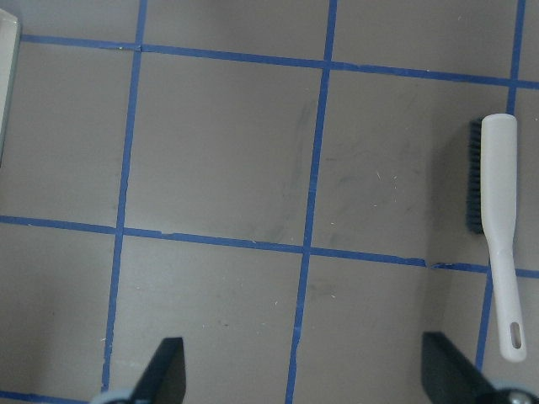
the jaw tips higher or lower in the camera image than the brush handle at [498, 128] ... Lower.
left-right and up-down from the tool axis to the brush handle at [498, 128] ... 24.0 cm to the right, 11.2 cm up.
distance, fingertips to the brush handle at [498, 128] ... 39.4 cm.
